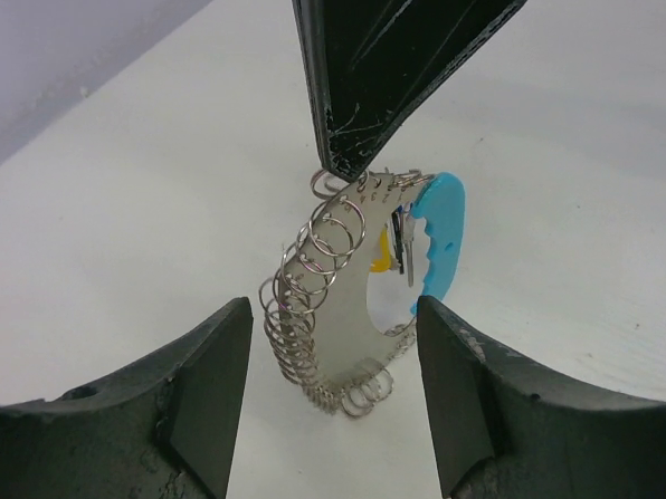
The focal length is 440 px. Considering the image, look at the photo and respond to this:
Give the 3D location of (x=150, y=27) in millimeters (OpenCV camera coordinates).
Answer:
(-268, -326, 637)

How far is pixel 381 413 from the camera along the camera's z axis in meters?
0.282

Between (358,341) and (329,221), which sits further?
(358,341)

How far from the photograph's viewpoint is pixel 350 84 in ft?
0.427

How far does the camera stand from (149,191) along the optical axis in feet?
1.467

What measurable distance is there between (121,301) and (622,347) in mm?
381

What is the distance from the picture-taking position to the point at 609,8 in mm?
492

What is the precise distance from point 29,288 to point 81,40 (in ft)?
1.171

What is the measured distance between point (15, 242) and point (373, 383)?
0.387 meters

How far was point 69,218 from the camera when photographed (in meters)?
0.444

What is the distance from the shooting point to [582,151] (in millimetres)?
379

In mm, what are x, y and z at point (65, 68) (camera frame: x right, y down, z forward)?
(-348, -235, 565)

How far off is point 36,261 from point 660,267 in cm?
53.0

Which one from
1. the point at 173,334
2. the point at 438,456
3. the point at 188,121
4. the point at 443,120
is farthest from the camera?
the point at 188,121

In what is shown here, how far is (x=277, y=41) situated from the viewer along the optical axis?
57.4cm

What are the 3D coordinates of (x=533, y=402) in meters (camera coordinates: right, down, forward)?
(0.029, 0.022, 0.063)

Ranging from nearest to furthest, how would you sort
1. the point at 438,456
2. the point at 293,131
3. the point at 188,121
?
the point at 438,456 → the point at 293,131 → the point at 188,121

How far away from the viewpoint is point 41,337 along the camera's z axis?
1.193ft

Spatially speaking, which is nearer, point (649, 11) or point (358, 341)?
point (358, 341)

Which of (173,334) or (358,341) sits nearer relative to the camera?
(358,341)

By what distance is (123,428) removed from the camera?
6.1 cm

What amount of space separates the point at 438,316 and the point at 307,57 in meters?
0.084

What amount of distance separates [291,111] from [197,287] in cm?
22.9
